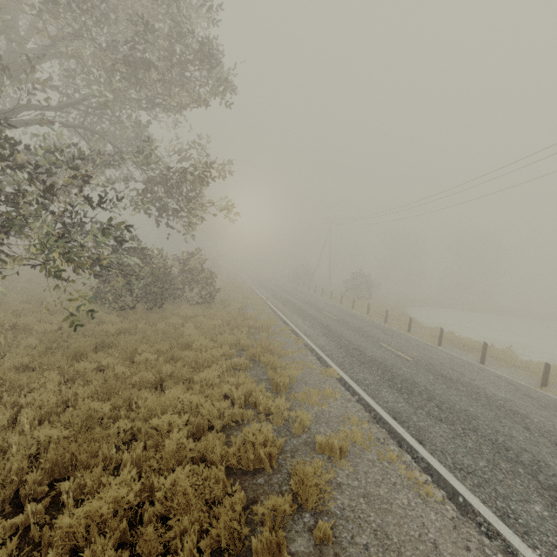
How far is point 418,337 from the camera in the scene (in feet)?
55.5

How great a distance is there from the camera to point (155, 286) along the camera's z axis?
14148 millimetres

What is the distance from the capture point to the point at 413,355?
11922mm

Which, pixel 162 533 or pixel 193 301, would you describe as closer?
pixel 162 533

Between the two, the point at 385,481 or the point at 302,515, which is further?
the point at 385,481

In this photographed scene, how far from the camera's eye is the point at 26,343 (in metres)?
8.21

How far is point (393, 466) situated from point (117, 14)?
43.8 feet

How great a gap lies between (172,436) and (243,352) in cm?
497

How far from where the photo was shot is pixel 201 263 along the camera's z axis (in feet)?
59.4

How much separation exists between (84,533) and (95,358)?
5.64m

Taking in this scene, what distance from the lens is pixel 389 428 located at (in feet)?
20.9

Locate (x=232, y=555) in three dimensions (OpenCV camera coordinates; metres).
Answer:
(-0.57, 3.43, 3.45)

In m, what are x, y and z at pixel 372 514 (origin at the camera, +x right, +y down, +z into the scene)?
(1.39, 3.52, 4.15)

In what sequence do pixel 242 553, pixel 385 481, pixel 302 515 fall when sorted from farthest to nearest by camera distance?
pixel 385 481, pixel 302 515, pixel 242 553

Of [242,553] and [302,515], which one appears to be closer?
[242,553]

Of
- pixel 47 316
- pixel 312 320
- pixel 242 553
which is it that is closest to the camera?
pixel 242 553

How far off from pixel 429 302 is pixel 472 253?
19709 mm

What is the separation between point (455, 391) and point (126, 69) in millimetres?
13872

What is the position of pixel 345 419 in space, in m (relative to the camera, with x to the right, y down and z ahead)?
(1.60, 3.33, 6.60)

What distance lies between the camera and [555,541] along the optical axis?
12.7ft
